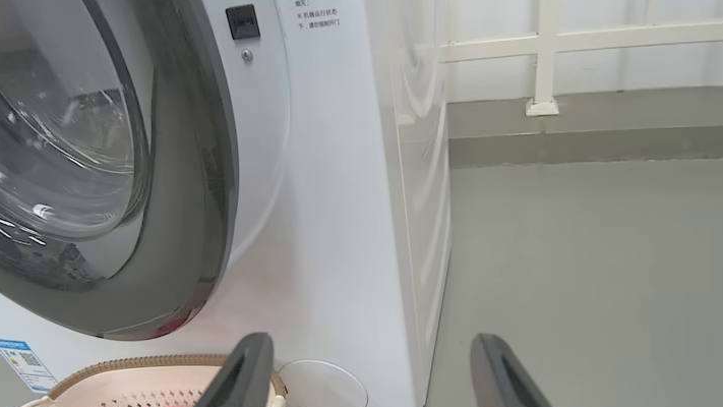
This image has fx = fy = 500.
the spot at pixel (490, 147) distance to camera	123.9 cm
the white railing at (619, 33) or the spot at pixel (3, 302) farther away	the white railing at (619, 33)
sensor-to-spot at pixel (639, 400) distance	59.5 cm
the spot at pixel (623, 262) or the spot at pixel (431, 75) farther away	the spot at pixel (623, 262)
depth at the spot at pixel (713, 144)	112.2 cm
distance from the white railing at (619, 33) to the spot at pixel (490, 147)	37.7 cm
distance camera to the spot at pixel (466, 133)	126.2 cm
